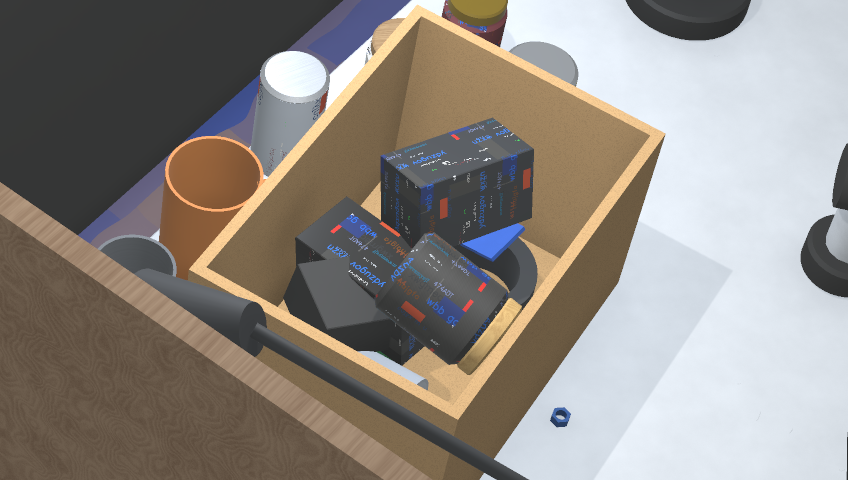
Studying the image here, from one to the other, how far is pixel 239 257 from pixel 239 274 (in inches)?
1.13

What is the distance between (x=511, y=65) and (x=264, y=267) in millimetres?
290

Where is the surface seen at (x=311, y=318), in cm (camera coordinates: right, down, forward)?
(-9.7, 6.8, 223.4)

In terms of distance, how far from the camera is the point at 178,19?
10.178 feet

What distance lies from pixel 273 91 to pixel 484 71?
202 millimetres

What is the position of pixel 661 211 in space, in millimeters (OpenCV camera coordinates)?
(234, -28, 2551)

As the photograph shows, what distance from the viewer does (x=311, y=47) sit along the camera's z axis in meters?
3.453

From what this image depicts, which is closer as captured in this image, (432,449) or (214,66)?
(432,449)

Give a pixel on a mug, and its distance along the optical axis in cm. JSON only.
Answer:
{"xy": [206, 185], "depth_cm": 243.6}

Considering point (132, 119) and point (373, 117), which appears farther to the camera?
point (132, 119)

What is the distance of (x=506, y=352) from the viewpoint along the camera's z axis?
214.1cm

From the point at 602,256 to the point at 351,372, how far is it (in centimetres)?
31.7

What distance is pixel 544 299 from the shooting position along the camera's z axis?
2.181m

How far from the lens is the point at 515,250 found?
2.429 meters

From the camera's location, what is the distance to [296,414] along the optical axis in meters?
1.614

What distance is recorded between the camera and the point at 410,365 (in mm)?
2389

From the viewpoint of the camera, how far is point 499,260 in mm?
2451

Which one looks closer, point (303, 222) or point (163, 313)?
point (163, 313)

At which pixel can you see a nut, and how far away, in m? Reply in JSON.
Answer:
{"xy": [560, 421], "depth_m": 2.366}
